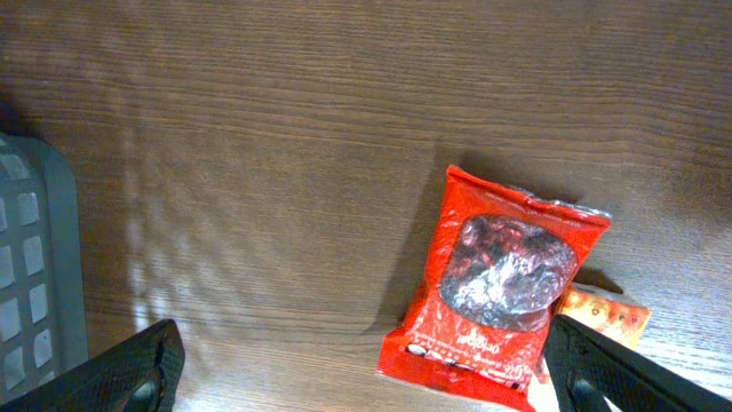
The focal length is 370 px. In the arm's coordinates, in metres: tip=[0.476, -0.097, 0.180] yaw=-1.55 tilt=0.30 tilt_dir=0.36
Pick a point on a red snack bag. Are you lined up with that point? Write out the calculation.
Red snack bag: at (515, 240)
Going straight down, the gripper lands at: (392, 208)
Error right in the picture: about 0.083 m
Error up in the picture: about -0.014 m
Picture right, in the arm's axes = (cos(yaw), sin(yaw)) = (cos(-1.55), sin(-1.55)) = (0.021, -1.000)
Picture up, in the arm's axes = (-sin(yaw), cos(yaw)) = (1.000, 0.021)
Move = error right * picture right + error up * picture up = 0.083 * (0.021, -1.000) + (-0.014) * (1.000, 0.021) = (-0.012, -0.083) m
New position = tip + move = (0.476, -0.097) + (-0.012, -0.083) = (0.464, -0.180) m
Length of the move = sqrt((-0.012)^2 + (-0.083)^2) = 0.084 m
Lined up (within 0.02 m)? 0.084 >= 0.02, so no
